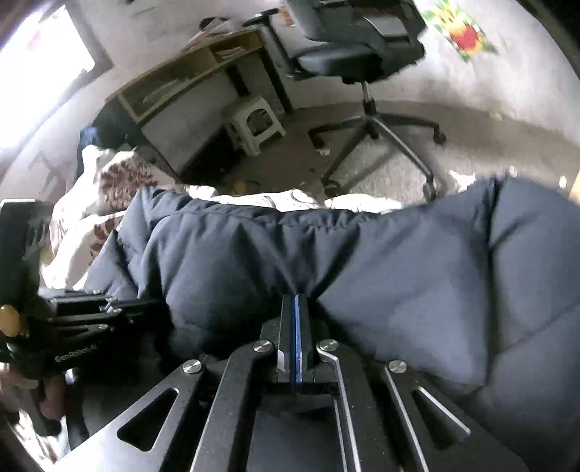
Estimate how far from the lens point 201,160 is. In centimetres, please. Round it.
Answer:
119 centimeters
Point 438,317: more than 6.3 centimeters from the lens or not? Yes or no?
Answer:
Yes
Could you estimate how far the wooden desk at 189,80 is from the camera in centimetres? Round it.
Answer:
67 centimeters
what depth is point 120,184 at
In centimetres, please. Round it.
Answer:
41 centimeters
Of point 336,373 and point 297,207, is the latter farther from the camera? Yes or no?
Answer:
Yes
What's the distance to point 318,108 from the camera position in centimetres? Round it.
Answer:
135 centimeters
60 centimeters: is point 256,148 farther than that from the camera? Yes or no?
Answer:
Yes
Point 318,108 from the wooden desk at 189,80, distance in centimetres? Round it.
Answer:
95 centimeters
